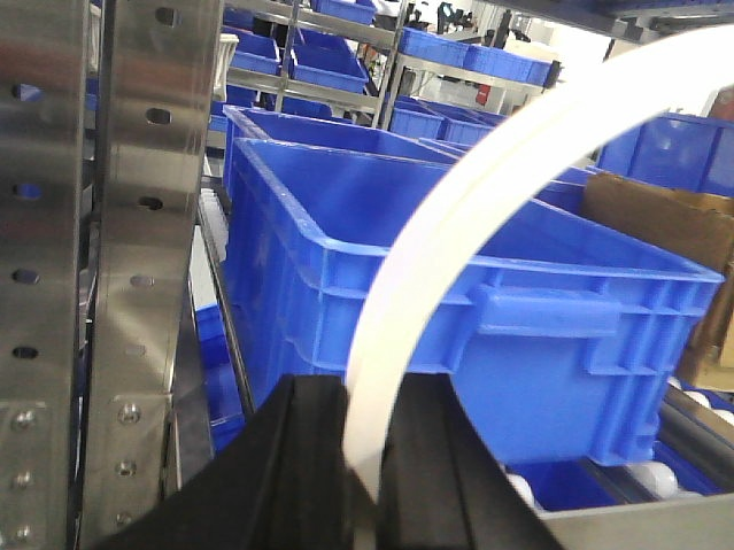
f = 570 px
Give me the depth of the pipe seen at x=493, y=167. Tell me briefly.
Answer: Roughly 9.1 centimeters.
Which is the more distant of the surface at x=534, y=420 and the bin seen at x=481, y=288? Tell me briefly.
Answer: The surface at x=534, y=420 is deeper.
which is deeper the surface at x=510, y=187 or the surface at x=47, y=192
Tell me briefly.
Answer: the surface at x=47, y=192
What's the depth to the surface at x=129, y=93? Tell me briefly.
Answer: About 28.2 centimeters from the camera.
